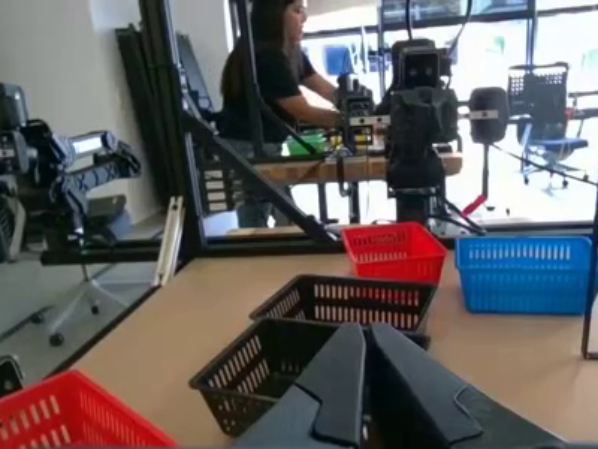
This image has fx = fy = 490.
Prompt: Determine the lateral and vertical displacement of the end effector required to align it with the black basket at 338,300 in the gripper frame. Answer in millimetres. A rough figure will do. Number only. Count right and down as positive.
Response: -1, 168

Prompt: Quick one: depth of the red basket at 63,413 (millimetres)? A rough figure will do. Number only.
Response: 378

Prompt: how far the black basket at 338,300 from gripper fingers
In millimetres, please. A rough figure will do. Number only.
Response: 441

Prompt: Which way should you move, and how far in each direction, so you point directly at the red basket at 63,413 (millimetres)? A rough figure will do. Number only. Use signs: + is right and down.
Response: -219, 182

